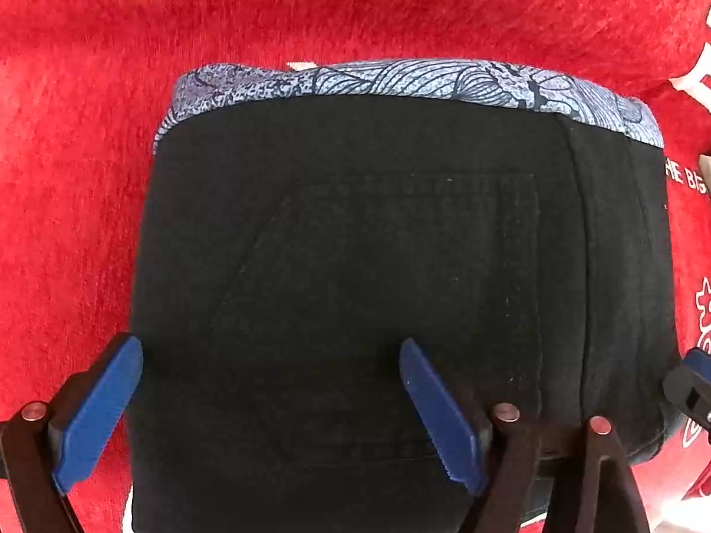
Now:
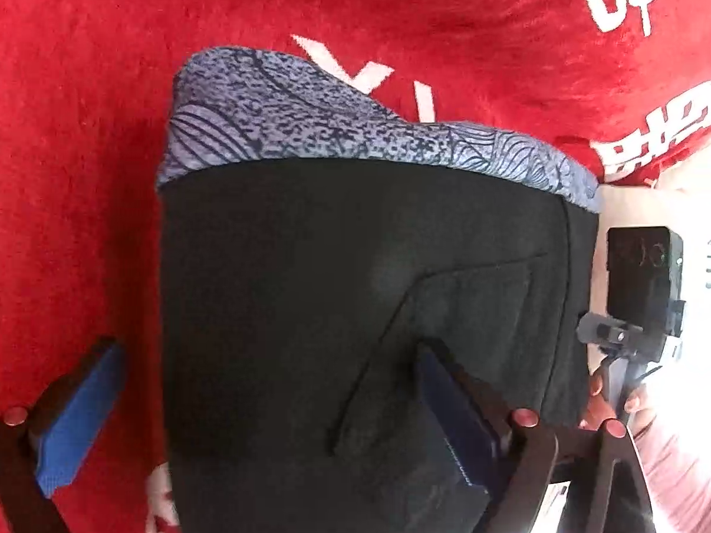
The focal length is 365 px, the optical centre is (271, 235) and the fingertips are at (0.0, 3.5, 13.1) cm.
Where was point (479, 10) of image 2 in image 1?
out of view
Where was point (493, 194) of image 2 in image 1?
[400, 112]
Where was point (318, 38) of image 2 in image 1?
[309, 58]
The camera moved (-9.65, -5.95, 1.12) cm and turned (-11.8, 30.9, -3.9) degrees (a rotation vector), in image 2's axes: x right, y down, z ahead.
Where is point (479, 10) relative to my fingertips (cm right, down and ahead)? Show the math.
In image 1: out of view, so can't triangulate
Depth ≈ 13.8 cm
Right of the camera ≈ 10.7 cm
Down from the camera ≈ -11.6 cm
From the fingertips = (right, down, depth) - fingertips = (10.7, -11.6, 13.8) - (0.0, 3.5, 13.1) = (10.7, -15.1, 0.7) cm
Between the fingers? no
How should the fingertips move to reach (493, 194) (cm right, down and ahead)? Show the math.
In image 1: (400, 112)
Lens distortion: significant, but it mostly cancels in the depth
Without the rotation = (400, 112) rotated by (11.8, -30.9, 3.9) degrees = (210, 31)
Disparity in x = 210 - 493 = -283 px
Pixels from centre = 210 - 271 = -61 px
Depth = (focal length · move right - pixels from centre · move ahead) / disparity = (365 · (-9.65) - (-61) · 1.12) / (-283) = (-3522.25 - (-68.32)) / (-283) = -3453.93 / (-283) = 12.2 cm
Right of the camera ≈ 8.6 cm
Down from the camera ≈ -1.6 cm
From the fingertips = (right, down, depth) - fingertips = (8.6, -1.6, 12.2) - (0.0, 3.5, 13.1) = (8.6, -5.1, -0.9) cm
Between the fingers? no
